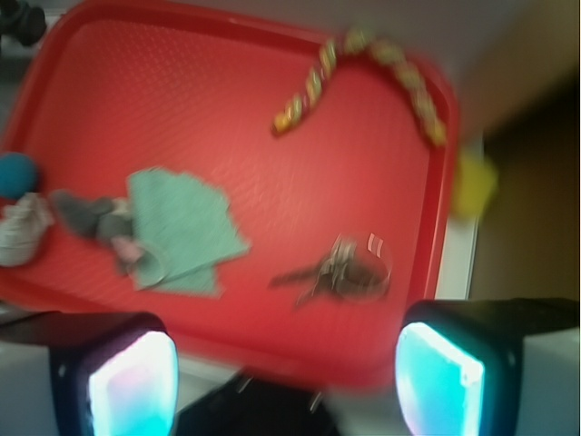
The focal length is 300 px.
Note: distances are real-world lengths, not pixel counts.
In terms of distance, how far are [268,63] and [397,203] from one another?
17.9cm

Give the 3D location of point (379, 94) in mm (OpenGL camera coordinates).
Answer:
(100, 123, -283)

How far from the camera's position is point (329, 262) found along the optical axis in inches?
10.34

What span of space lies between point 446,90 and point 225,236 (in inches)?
9.85

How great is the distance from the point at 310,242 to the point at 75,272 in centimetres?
20.3

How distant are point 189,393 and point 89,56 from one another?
32.0cm

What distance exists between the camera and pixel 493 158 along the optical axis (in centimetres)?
28.1

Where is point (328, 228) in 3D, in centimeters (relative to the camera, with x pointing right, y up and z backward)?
(4.6, -0.5, -26.6)

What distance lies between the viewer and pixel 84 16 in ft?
0.883

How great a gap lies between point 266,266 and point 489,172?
23.0 cm

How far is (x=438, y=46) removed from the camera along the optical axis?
0.275 metres

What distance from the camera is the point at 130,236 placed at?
246mm

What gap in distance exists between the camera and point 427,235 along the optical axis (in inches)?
10.48

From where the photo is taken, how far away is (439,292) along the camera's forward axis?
0.268m

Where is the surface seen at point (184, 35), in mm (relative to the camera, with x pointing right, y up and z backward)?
(-87, 178, -276)

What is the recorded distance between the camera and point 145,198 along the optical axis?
25.0cm

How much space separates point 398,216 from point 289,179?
0.106m

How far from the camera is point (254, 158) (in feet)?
0.879
